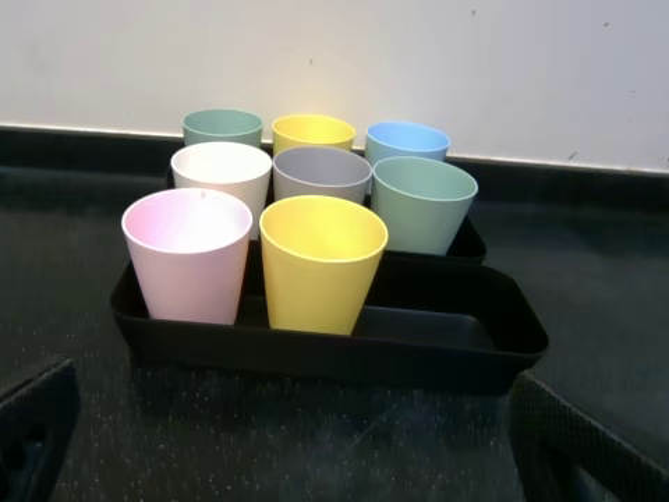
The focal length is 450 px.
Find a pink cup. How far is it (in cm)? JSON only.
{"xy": [187, 257], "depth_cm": 24.1}
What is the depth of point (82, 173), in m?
0.520
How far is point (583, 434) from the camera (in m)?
0.075
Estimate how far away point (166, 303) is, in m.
0.264
